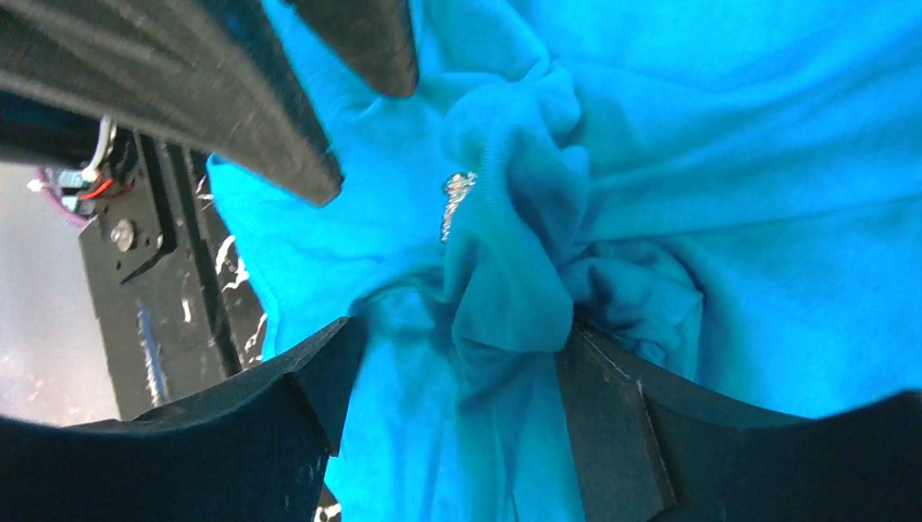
how far ahead along the gripper direction is the cloth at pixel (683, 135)
Give it in centimetres. Around 1.9 cm
In the left-right direction, how far is the cloth from the fingers? Give it in centimetres. 6.5 cm right
